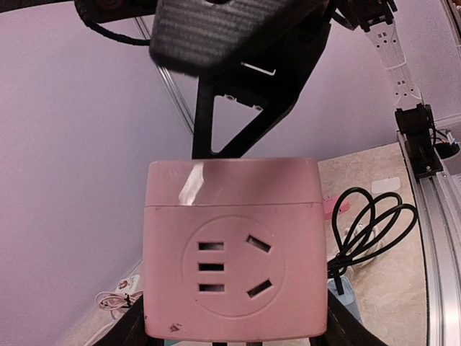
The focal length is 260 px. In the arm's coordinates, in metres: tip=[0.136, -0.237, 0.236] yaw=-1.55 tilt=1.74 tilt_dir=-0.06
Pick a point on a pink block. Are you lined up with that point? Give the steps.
Pink block: at (234, 269)
Spot straight below the gripper: (234, 299)
Gap right in the picture ≈ 0.012 m
Gap up in the picture ≈ -0.016 m (measured in the arm's xy plane; from this camera angle, the point appears above the landing spot)
Picture right, in the arm's axes = (cos(yaw), sin(yaw)) = (cos(-1.55), sin(-1.55)) = (0.021, -1.000)
Picture up, in the arm's axes = (-sin(yaw), cos(yaw)) = (1.000, 0.021)
Move = gap right × picture right + gap up × picture up = 0.012 × (0.021, -1.000) + (-0.016) × (1.000, 0.021) = (-0.016, -0.012) m
Target = tip + move = (0.136, -0.237) + (-0.016, -0.012) = (0.120, -0.249) m
Distance to move = √((-0.016)² + (-0.012)²) = 0.02000 m
Lined up (within 0.02 m)? 0.02000 ≥ 0.02, so no
